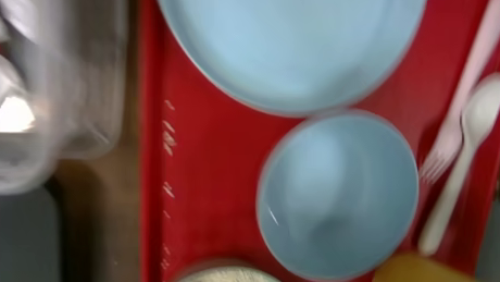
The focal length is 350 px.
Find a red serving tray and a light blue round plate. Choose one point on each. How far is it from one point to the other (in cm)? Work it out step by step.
Red serving tray: at (201, 173), depth: about 26.1 cm
Light blue round plate: at (298, 51), depth: about 25.3 cm
Gap in the image plane: about 11.2 cm
Depth gap = 26.1 - 25.3 = 0.8 cm
Straight-line distance = sqrt(gap in the image plane^2 + depth gap^2) = sqrt(11.2^2 + 0.8^2) = 11.2 cm
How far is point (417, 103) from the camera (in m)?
0.29
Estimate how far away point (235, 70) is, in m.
0.24
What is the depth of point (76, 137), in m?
0.23
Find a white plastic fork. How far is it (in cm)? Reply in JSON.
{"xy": [498, 10], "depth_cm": 27.3}
